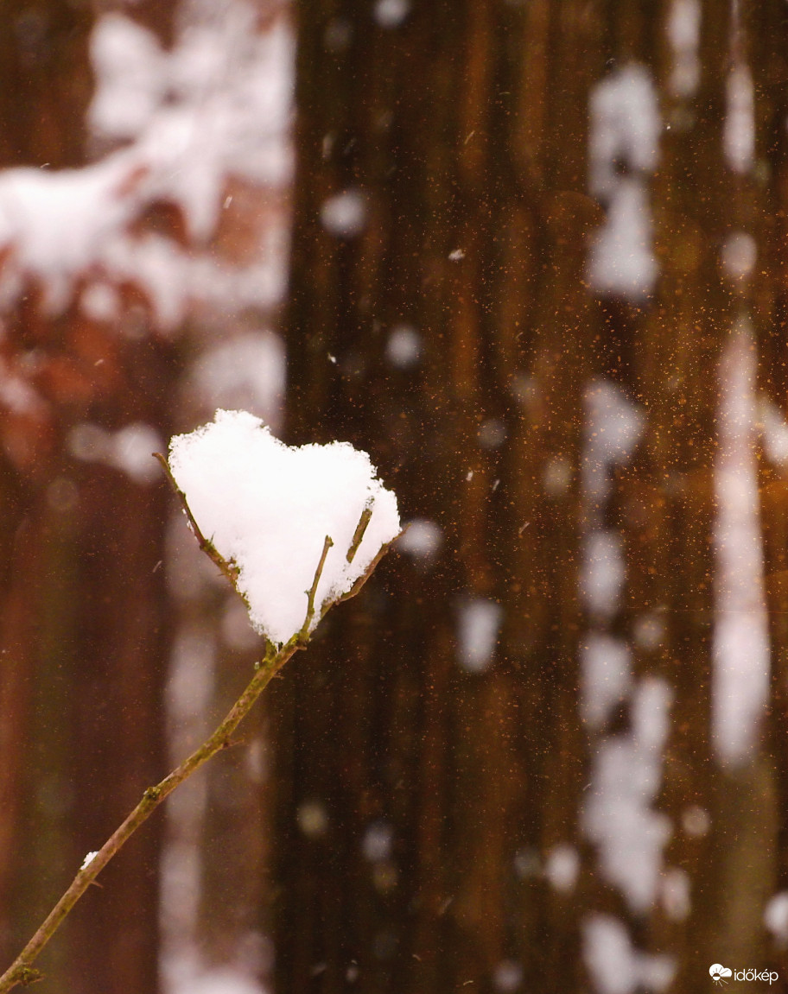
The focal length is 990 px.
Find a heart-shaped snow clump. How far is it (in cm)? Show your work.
Position in the image: (282, 514)
Edge pixels: (191, 433), (354, 581)
Size in the image = sqrt((354 - 191)^2 + (581 - 433)^2) = 220 px
Real size: about 4.7 cm
Depth = focal length * real size / size in the image = 990 * 4.7 / 220 = 21.1 cm
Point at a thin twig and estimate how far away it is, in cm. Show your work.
Position in the image: (196, 528)
Edge pixels: (153, 452), (237, 590)
Size in the image = sqrt((237 - 153)^2 + (590 - 452)^2) = 162 px
Real size: about 3.2 cm
Depth = focal length * real size / size in the image = 990 * 3.2 / 162 = 19.6 cm
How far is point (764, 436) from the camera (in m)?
0.291
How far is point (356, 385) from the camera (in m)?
0.296
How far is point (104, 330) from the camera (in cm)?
29.9
